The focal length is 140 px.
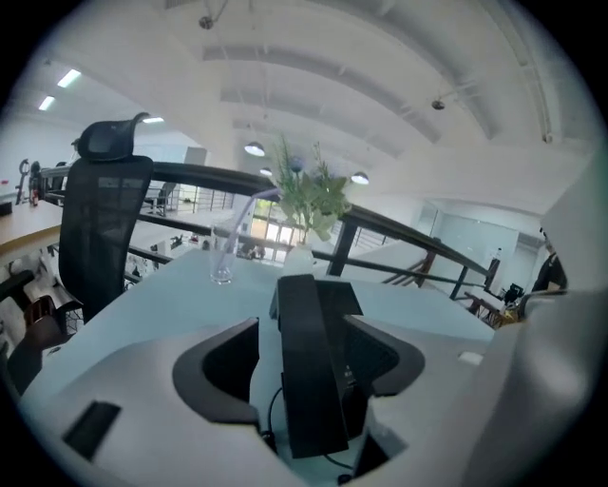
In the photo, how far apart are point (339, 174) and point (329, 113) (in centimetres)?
403.6

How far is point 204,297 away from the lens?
0.23 metres

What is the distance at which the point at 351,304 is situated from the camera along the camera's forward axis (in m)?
0.20

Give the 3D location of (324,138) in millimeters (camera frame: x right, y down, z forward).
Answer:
(627, -3170, 3679)

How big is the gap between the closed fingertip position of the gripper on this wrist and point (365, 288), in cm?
42.0

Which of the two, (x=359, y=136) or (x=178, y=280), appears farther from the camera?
(x=359, y=136)

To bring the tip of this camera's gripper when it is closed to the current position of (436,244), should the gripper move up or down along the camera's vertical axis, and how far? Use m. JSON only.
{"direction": "up", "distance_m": 0.051}

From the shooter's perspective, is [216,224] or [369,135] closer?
[216,224]

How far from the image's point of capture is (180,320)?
0.16 metres

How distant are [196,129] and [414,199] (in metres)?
5.83

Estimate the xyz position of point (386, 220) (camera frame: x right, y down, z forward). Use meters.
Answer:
(0.370, -0.109, 0.585)

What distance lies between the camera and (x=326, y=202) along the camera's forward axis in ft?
0.97

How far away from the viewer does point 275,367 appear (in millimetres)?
147

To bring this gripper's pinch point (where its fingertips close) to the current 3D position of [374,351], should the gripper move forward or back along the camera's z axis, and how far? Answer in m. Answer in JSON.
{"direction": "back", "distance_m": 0.055}

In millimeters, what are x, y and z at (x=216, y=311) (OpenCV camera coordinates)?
(-148, 114, 209)

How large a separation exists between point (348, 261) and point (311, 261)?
1.261 feet

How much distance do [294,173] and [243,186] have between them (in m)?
0.26

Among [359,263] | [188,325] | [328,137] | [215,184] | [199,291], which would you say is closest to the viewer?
[188,325]

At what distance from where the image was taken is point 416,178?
2912 millimetres

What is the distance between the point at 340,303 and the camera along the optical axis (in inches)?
7.57

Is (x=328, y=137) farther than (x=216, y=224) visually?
Yes

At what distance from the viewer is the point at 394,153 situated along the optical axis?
3.24 meters

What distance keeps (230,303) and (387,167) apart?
16.248ft

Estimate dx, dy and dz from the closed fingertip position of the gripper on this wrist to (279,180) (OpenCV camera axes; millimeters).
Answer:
(-58, -189, 174)

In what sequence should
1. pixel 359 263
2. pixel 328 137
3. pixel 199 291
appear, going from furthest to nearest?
pixel 328 137 > pixel 359 263 > pixel 199 291

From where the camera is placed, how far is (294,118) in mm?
3159

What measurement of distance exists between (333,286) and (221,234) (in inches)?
9.40
